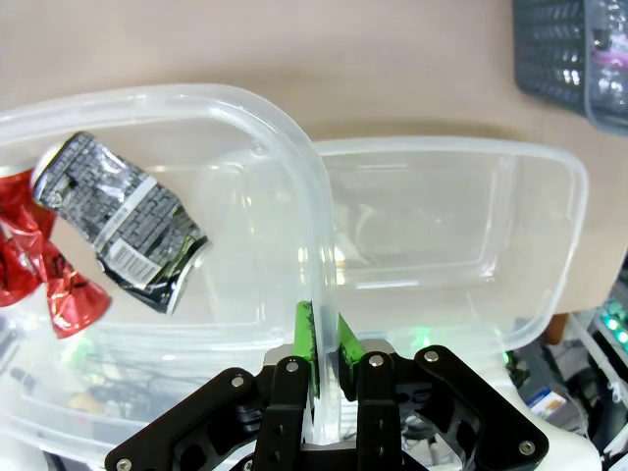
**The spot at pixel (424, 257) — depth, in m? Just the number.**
0.381

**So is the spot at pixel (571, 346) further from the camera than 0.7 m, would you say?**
yep

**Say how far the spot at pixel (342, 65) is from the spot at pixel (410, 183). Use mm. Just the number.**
131

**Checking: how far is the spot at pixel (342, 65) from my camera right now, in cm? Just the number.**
28.8

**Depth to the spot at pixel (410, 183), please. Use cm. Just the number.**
34.1

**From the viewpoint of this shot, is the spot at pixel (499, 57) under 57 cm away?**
yep

